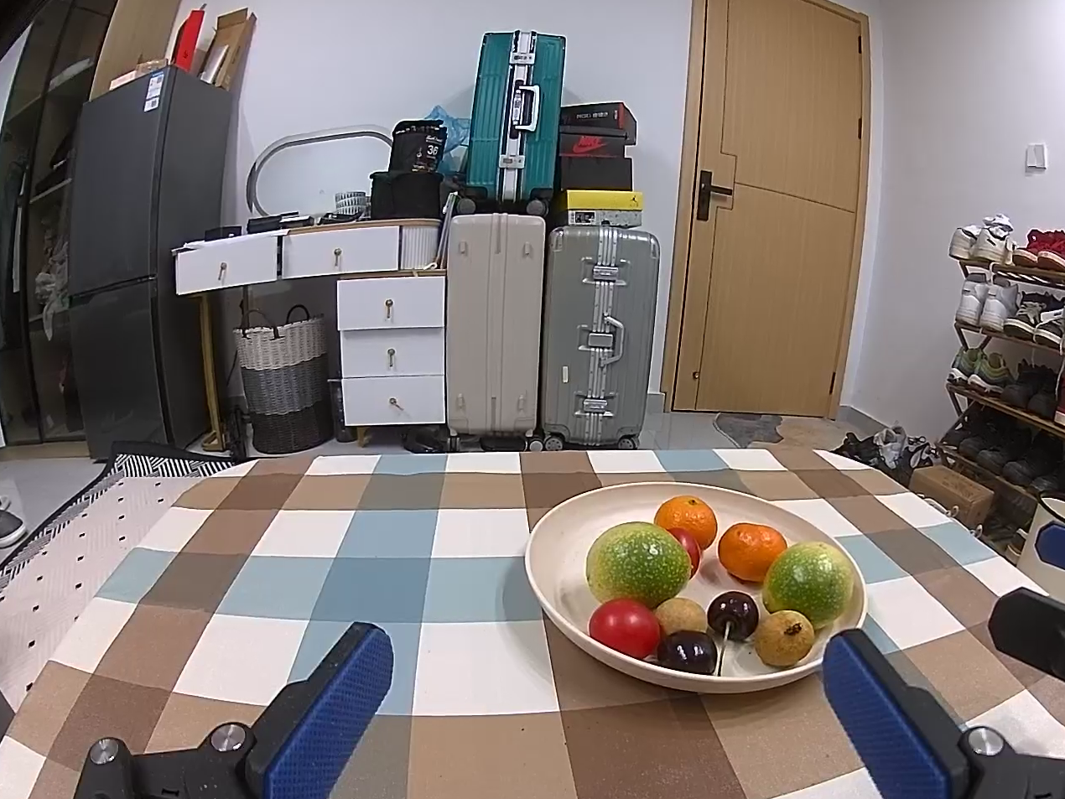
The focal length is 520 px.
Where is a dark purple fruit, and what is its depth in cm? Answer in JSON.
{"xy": [687, 651], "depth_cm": 21.7}
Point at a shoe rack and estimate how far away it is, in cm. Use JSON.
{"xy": [1022, 276], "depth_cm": 110.4}
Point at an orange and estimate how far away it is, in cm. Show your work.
Location: (747, 548)
Edges: (730, 573), (766, 526)
Apparent size = sqrt((766 - 730)^2 + (573 - 526)^2) = 59 px
Actual size: about 3.5 cm
Distance = focal length * actual size / apparent size = 520 * 3.5 / 59 = 30.8 cm
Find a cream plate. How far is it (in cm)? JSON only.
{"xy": [561, 541], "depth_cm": 31.4}
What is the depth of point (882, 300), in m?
2.073
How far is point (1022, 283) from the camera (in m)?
1.141
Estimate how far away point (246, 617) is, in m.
0.229
